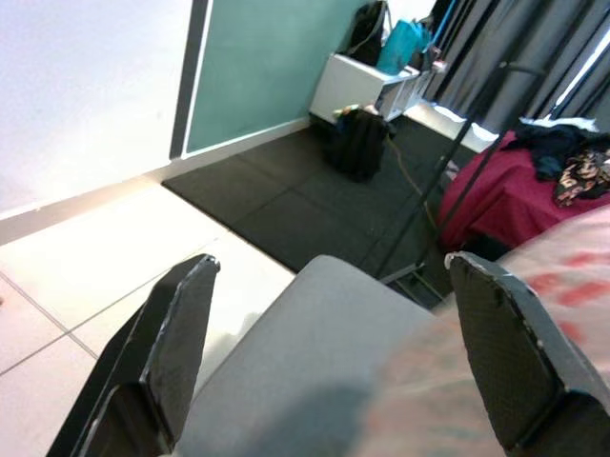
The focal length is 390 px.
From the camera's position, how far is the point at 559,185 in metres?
1.512

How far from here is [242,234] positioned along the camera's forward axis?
1406mm

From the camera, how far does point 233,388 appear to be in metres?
0.579

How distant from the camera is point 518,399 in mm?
76

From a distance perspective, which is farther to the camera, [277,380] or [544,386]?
[277,380]

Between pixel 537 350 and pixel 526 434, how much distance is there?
0.017 meters

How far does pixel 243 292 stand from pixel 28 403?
1.843ft

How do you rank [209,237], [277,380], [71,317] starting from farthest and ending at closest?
[209,237] > [71,317] > [277,380]

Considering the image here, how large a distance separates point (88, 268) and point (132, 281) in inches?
4.75

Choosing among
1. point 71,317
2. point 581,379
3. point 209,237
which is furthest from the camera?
point 209,237

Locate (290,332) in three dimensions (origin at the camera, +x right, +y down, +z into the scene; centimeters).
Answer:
(-2.9, 18.8, 69.3)

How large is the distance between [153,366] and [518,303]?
0.236ft

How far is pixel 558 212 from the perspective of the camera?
1.466 m

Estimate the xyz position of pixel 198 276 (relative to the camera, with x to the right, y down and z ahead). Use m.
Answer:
(-0.026, 0.012, 0.096)

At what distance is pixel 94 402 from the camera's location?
0.063 m

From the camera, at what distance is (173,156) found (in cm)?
149.0

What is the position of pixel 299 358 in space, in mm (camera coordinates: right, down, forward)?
(-12, 220, 654)

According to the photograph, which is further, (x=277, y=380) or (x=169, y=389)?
(x=277, y=380)

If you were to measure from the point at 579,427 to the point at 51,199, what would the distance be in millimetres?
1304

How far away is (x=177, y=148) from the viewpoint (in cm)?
147.7

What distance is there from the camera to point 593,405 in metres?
0.064

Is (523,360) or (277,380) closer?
(523,360)

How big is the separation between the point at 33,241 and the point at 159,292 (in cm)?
121.2
